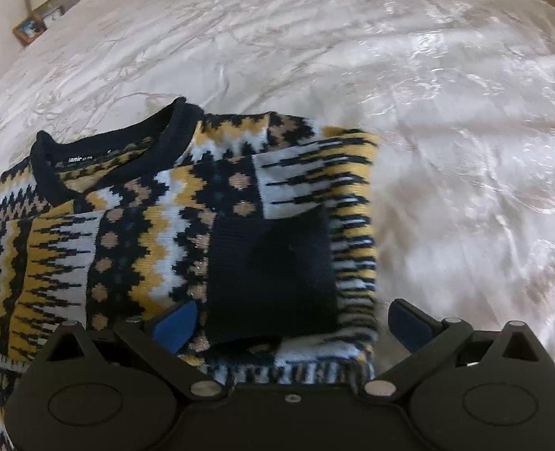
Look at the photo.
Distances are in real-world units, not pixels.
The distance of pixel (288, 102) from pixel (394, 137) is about 3in.
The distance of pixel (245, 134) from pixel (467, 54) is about 11in.
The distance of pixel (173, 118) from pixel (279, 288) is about 6in.
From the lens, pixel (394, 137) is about 7in away.
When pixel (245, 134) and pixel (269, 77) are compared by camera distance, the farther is pixel (269, 77).
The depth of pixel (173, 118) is 8in.
